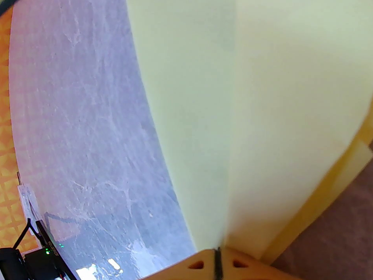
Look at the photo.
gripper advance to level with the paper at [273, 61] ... 0.4 in
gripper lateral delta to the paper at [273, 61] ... 0.5 in to the right
